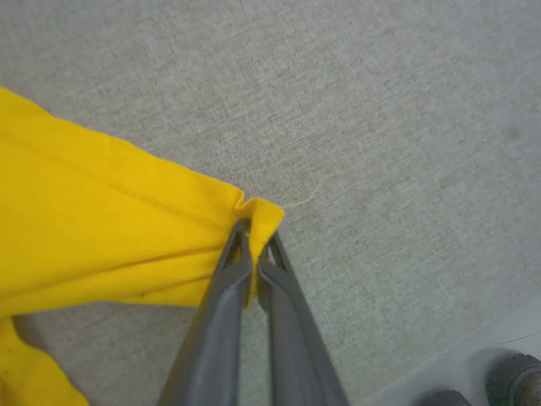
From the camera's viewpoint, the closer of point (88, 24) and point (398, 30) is point (88, 24).
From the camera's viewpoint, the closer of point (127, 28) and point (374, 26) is point (127, 28).
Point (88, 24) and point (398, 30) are 15.5 cm apart.
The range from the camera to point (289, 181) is 13.4 cm.
